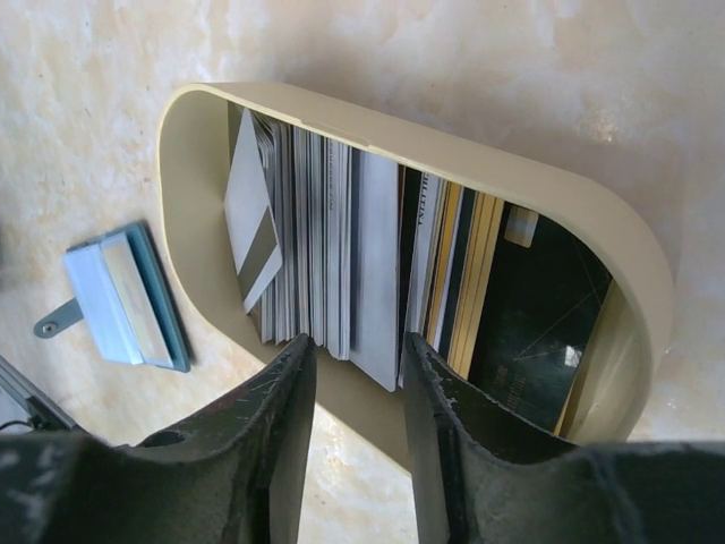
Identify the one closer to the camera: the surface at (529, 354) or the surface at (97, 115).
Answer:
The surface at (529, 354).
Does the surface at (193, 172) sit beyond the 0.3 meters mark from the camera? Answer yes or no.
Answer:
No.
Tell me how far into the scene the surface at (74, 296) sits, measured from the camera.
Answer:
0.457 meters.
Which is further off, the surface at (432, 204) or the surface at (569, 479)?
Answer:
The surface at (432, 204).
How far into the scene is the surface at (593, 218), counting from the camera?
Answer:
0.106 meters.
Find the distance between the surface at (529, 354) and the surface at (432, 204).
Answer:
0.055 meters.
